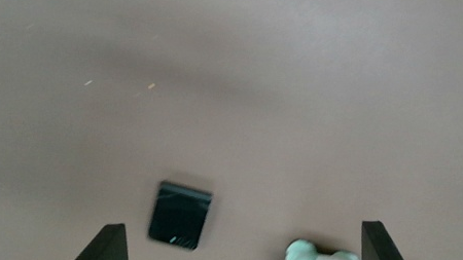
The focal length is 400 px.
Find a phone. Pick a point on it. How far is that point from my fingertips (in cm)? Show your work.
Where the fingertips would meet: pixel (245, 229), depth ≈ 16.4 cm
Phone: pixel (180, 216), depth ≈ 54.4 cm
Ahead = object depth − fingertip depth = 54.4 − 16.4 = 38.0 cm
Right of the fingertips ≈ -11.3 cm
Down from the fingertips ≈ 12.0 cm
Total distance = √(ahead² + right² + down²) = √(38.0² + (-11.3)² + 12.0²) = 41.4 cm
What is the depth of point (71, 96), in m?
0.517
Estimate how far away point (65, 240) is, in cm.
54.7
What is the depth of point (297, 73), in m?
0.525
